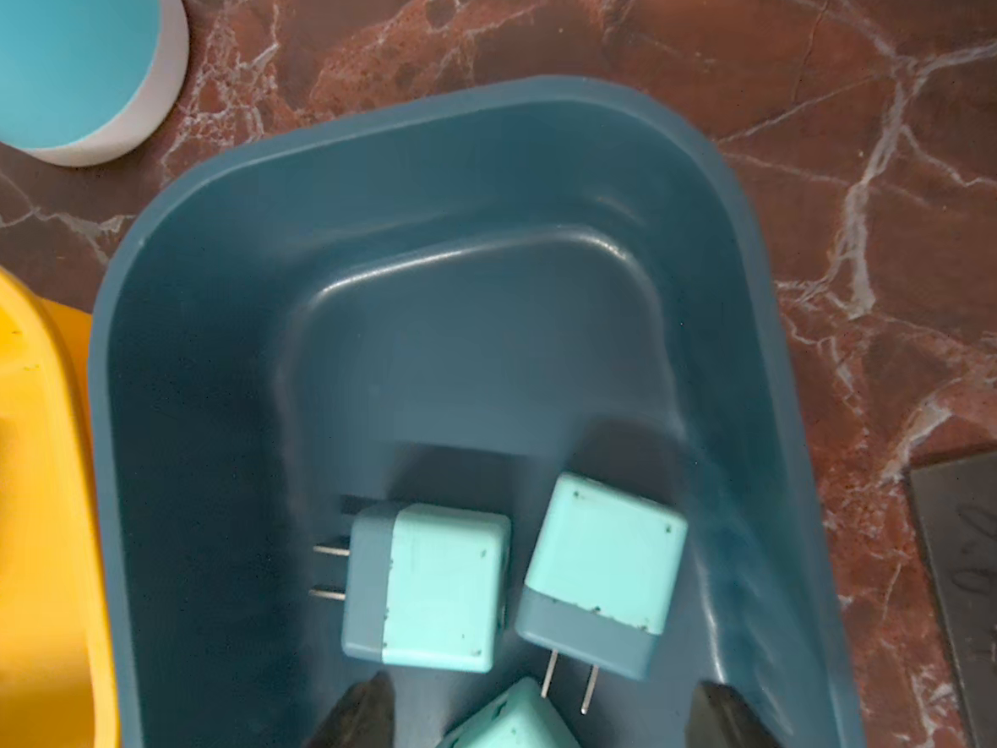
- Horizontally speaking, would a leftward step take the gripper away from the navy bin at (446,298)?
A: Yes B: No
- B
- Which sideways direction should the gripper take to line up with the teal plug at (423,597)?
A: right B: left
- B
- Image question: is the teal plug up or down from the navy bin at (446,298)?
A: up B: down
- B
